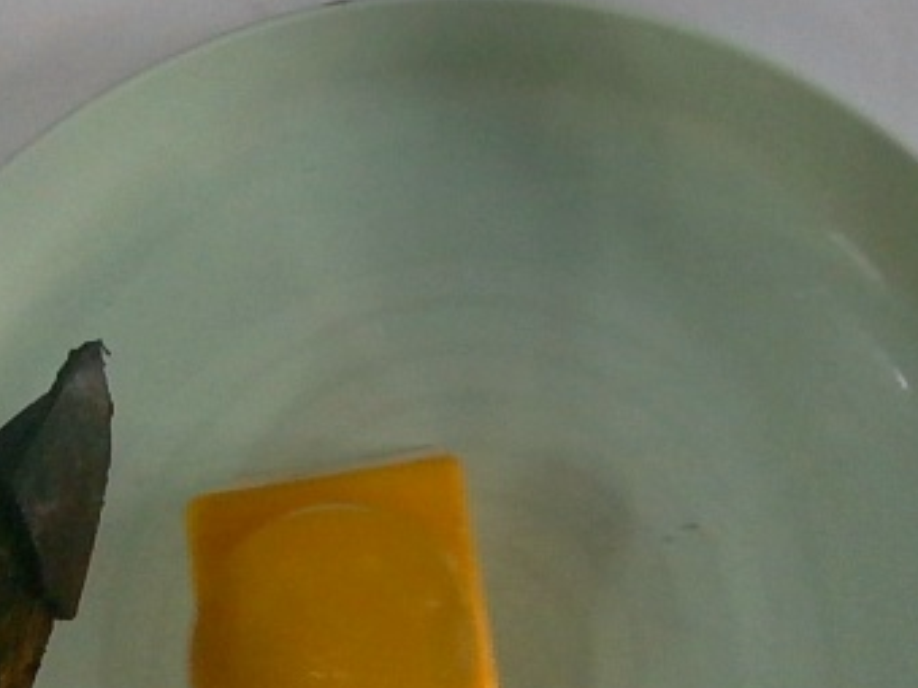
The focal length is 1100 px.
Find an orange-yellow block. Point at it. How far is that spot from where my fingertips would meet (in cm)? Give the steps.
Where the fingertips would meet: at (539, 440), depth ≈ 10.0 cm
Orange-yellow block: at (345, 673), depth ≈ 9.2 cm
Forward = object depth − fingertip depth = 9.2 − 10.0 = -0.8 cm
Right of the fingertips ≈ -1.7 cm
Down from the fingertips ≈ 1.8 cm
Total distance = √(forward² + right² + down²) = √((-0.8)² + (-1.7)² + 1.8²) = 2.6 cm
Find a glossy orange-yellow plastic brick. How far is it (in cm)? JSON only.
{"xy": [421, 488], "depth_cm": 10.8}
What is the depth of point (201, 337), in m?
0.153
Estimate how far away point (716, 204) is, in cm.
15.9
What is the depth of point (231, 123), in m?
0.154
